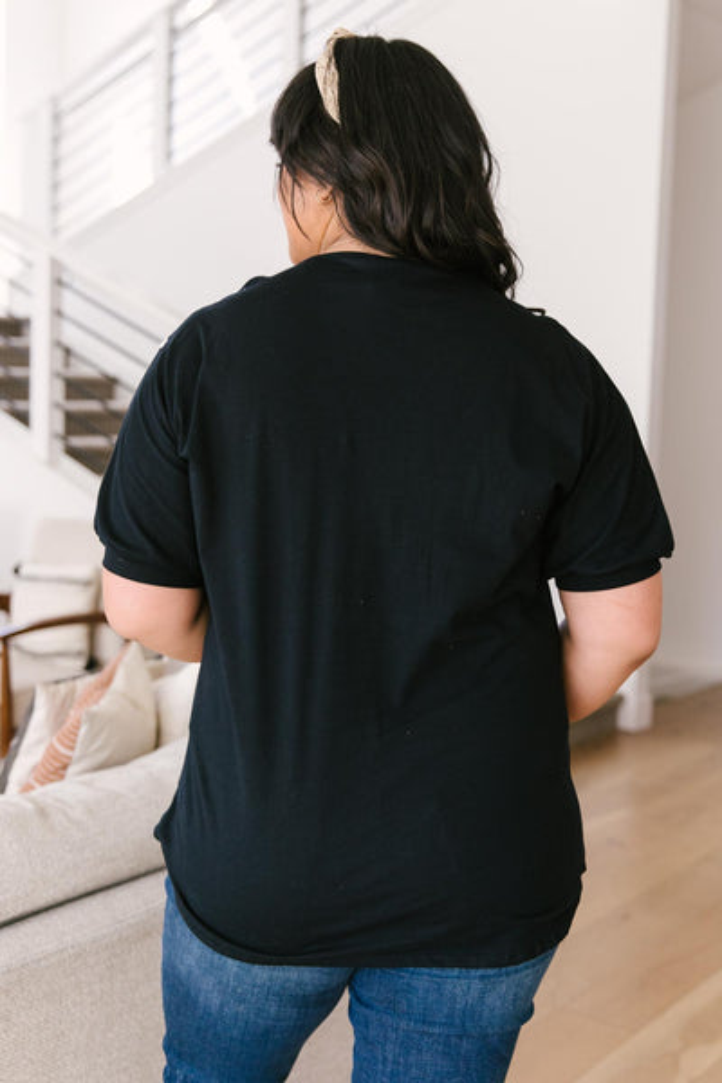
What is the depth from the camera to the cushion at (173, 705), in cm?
214.1
